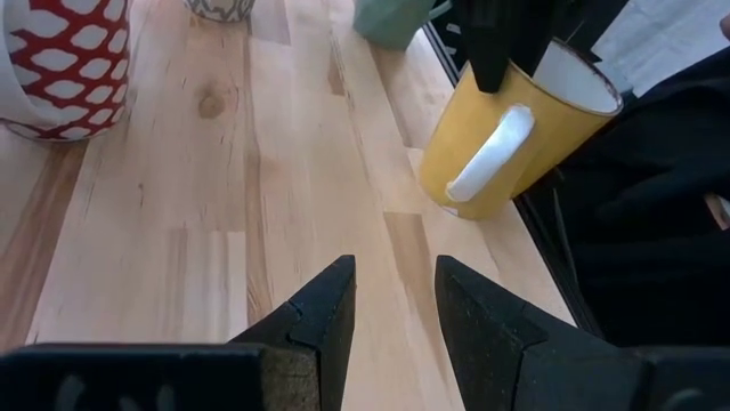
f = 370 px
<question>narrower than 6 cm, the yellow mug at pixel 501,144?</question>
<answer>no</answer>
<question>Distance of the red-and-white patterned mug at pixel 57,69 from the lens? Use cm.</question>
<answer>I'd say 16.7 cm.</answer>
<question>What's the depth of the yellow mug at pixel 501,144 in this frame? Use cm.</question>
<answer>21.0 cm from the camera.</answer>
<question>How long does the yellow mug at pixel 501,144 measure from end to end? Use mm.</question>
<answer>Approximately 138 mm.</answer>
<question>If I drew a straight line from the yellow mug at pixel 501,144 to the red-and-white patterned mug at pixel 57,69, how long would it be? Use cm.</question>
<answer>roughly 22.4 cm</answer>
